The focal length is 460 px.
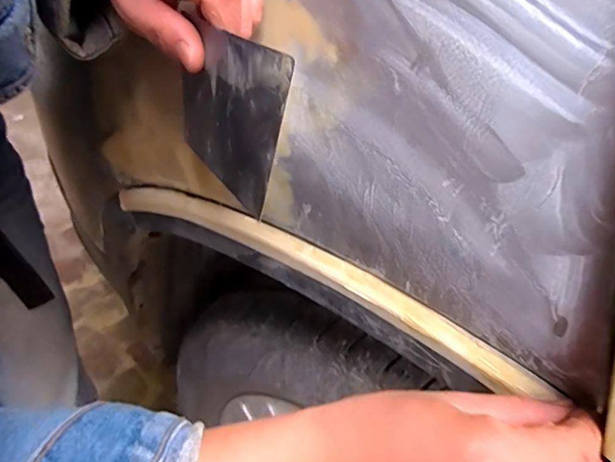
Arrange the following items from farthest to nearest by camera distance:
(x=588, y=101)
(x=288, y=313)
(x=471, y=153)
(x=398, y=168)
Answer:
(x=288, y=313) → (x=398, y=168) → (x=471, y=153) → (x=588, y=101)

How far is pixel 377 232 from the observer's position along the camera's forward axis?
0.266 meters

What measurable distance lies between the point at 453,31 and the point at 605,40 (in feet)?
0.204

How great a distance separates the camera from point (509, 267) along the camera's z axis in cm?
22.4

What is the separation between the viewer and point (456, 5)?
221mm

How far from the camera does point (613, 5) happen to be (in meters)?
0.186

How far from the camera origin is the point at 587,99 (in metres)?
0.195

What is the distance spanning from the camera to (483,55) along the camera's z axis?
21.7cm

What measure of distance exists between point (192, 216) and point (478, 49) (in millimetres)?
260

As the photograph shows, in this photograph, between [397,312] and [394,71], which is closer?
[394,71]

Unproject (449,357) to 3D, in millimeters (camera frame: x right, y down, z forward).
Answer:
(82, 73, 269)

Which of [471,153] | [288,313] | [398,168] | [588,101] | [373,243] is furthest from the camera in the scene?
[288,313]

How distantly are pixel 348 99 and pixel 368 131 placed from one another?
2.2 centimetres

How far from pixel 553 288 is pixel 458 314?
0.057 m

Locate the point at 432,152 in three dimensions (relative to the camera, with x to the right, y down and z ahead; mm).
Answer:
(62, -39, 236)

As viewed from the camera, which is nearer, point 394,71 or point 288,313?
point 394,71

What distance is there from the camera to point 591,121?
0.195 meters

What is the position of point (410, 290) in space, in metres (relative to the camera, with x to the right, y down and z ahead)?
(0.060, 0.035, 0.273)

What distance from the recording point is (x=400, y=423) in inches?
7.93

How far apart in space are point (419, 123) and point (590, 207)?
86 mm

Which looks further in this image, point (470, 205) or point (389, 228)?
point (389, 228)

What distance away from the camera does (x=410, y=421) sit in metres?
0.199

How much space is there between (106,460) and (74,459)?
13mm
